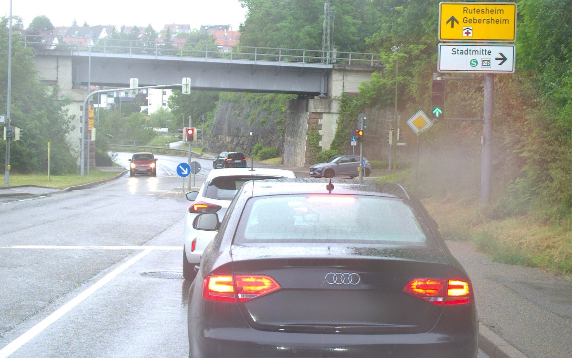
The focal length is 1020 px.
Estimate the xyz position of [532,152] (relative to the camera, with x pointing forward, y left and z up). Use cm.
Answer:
(2162, -526, 49)

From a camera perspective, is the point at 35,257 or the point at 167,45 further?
the point at 167,45

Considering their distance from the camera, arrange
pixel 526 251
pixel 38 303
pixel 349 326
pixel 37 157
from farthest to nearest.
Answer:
pixel 37 157 > pixel 526 251 > pixel 38 303 > pixel 349 326

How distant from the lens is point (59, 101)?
67.1 meters

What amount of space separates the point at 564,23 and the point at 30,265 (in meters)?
15.0

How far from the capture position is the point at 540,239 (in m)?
17.0

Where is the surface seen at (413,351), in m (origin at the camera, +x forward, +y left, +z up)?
(5.57, -0.71, -0.96)

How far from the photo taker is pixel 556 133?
1903cm

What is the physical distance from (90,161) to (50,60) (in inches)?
316

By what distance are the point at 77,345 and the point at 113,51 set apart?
229 feet

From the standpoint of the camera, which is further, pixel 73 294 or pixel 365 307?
pixel 73 294

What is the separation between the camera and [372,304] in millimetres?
5550

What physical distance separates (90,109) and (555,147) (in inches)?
2395

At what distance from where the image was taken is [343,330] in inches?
218

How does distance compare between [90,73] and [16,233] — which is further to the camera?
[90,73]

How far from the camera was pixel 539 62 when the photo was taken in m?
25.6

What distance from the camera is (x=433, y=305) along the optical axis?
18.2 ft

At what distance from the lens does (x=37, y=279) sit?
509 inches

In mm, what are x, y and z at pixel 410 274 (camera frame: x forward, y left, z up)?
(5517, -683, -533)

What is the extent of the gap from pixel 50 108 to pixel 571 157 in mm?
51730

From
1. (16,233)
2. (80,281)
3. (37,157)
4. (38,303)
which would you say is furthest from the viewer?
(37,157)

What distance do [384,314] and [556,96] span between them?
47.9 feet

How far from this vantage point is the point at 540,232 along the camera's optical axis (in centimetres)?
1799
